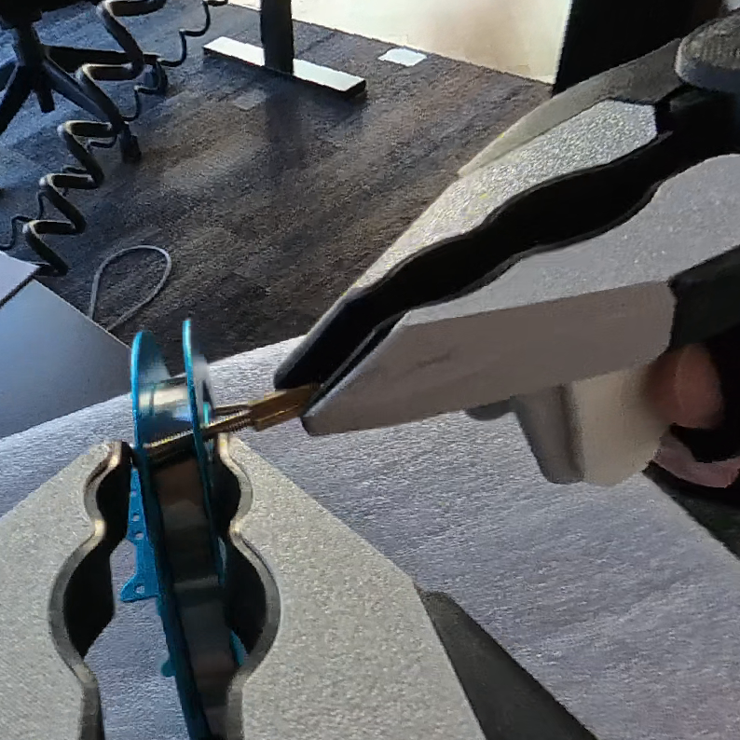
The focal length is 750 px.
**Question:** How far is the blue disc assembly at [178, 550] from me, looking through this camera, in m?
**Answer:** around 0.129 meters

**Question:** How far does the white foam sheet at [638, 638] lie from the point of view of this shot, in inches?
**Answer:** around 9.5 inches

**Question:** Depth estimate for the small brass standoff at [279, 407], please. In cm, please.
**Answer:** around 15.4 centimeters

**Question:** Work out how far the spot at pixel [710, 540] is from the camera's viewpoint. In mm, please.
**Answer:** around 273 millimeters

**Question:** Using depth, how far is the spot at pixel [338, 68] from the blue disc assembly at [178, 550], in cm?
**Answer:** around 231.2 centimeters

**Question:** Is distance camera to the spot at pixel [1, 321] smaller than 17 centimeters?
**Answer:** no

